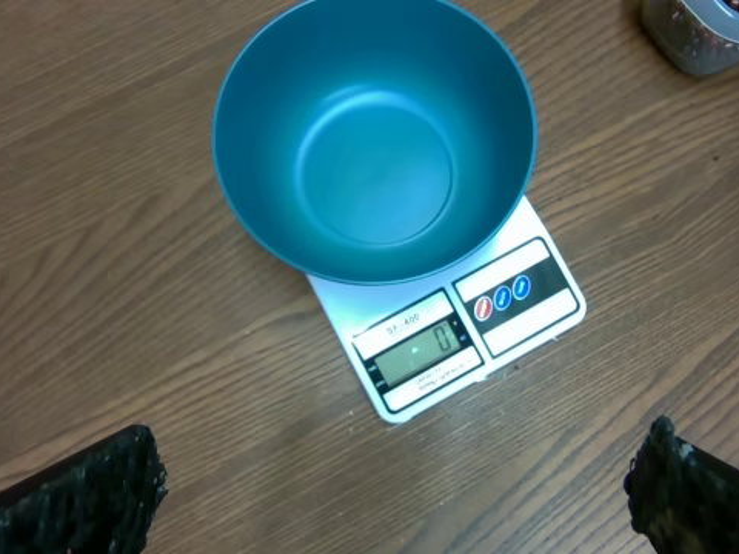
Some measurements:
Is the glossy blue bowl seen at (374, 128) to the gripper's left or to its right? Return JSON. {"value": "left"}
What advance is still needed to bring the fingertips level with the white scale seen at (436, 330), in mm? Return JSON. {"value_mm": 201}
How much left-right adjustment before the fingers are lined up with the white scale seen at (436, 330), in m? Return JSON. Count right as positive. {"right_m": 0.020}
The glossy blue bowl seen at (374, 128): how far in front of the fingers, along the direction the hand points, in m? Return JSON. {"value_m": 0.268}
